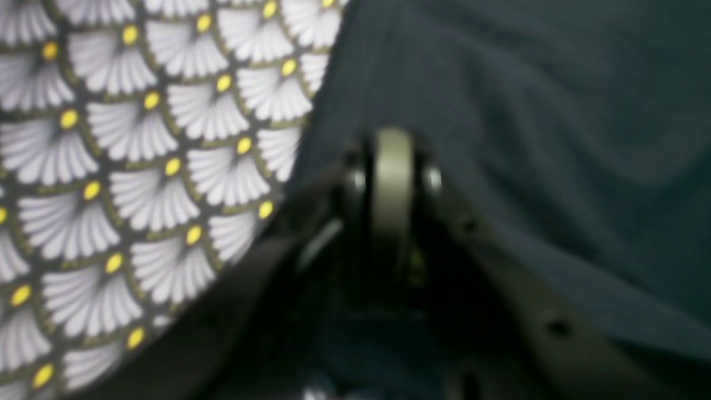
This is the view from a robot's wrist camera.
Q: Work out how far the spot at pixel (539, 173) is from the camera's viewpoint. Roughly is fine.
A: approximately 0.21m
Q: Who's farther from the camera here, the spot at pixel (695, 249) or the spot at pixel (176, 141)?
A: the spot at pixel (695, 249)
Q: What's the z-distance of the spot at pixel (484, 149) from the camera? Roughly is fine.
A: approximately 0.21m
